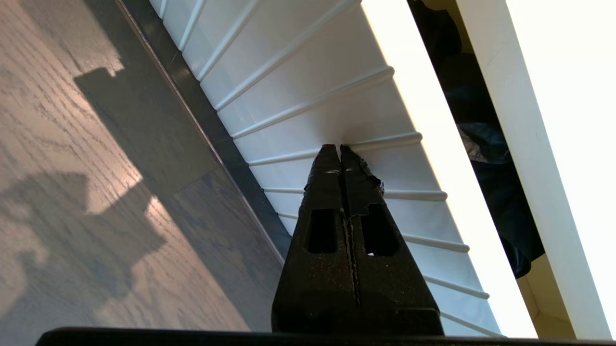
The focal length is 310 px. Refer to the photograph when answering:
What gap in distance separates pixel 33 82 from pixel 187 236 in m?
0.267

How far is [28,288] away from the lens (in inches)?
14.13

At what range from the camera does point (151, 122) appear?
0.432m

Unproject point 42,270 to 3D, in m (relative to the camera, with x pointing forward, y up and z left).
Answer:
(0.366, -0.114, 0.318)

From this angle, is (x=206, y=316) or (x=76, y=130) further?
(x=206, y=316)

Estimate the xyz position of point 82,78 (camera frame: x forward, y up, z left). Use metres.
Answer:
(0.392, 0.124, 0.290)

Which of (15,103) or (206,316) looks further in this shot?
(206,316)

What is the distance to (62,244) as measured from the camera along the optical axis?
1.234ft

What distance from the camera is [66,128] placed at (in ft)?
1.254

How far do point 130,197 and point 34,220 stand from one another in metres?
0.102

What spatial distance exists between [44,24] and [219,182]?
28.9 cm

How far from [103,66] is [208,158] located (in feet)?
0.593

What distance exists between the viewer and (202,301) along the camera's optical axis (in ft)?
1.506

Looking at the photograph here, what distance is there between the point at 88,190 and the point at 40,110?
10.9 centimetres

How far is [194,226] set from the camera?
45.7cm

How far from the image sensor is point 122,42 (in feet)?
1.366

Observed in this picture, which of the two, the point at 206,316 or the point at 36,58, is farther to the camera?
the point at 206,316

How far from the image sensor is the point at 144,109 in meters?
0.428

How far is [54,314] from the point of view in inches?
14.56

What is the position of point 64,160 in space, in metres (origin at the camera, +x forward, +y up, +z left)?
(0.380, 0.018, 0.304)

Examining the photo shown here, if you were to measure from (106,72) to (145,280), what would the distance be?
0.934 ft
